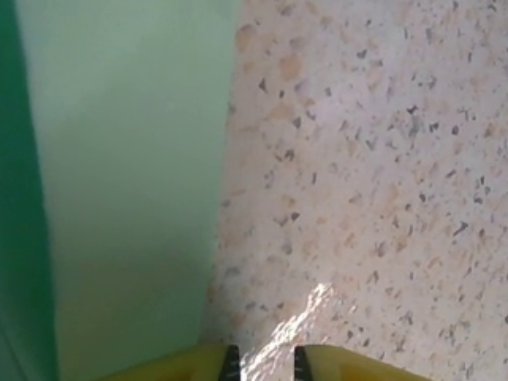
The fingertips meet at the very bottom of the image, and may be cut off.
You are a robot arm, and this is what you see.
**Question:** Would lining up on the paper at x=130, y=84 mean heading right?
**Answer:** No.

